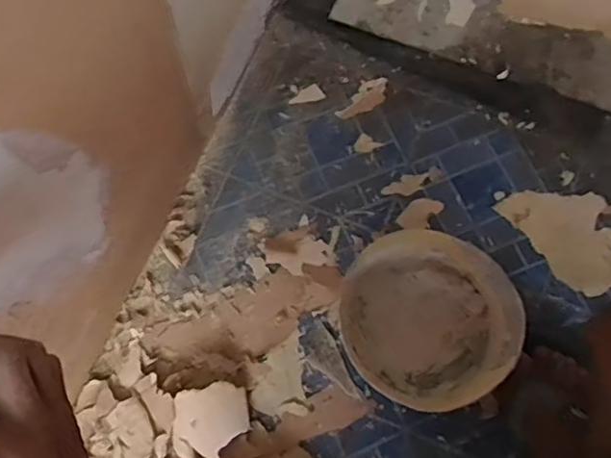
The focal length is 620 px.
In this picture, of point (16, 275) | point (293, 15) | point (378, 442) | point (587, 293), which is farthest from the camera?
point (293, 15)

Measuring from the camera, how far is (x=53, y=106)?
0.43 m

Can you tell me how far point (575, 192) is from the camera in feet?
2.56

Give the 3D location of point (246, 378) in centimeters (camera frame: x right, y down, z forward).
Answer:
(-6.5, 16.5, 68.2)

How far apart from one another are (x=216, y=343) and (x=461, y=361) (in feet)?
0.90

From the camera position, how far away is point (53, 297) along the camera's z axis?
52.7 cm

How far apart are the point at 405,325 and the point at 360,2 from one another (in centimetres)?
43.5

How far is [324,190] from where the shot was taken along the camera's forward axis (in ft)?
2.50

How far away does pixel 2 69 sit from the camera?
0.36 m

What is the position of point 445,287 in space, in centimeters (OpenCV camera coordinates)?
(16.1, 6.7, 71.0)

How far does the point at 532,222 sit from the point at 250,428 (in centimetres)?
41.4

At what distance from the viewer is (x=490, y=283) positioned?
684 millimetres

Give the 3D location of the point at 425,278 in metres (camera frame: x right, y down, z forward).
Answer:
(0.139, 0.057, 0.716)

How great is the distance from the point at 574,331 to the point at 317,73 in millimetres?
448

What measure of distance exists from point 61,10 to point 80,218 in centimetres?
18.1

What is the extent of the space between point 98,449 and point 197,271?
0.710 feet

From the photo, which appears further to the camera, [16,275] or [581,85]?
[581,85]

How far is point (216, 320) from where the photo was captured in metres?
0.70

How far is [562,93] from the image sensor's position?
0.81m

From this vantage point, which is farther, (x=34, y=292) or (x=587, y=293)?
(x=587, y=293)

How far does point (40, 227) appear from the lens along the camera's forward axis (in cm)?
46.3

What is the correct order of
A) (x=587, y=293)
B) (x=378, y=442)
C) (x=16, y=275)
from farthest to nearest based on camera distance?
(x=587, y=293)
(x=378, y=442)
(x=16, y=275)

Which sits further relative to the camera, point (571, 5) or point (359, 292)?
point (571, 5)
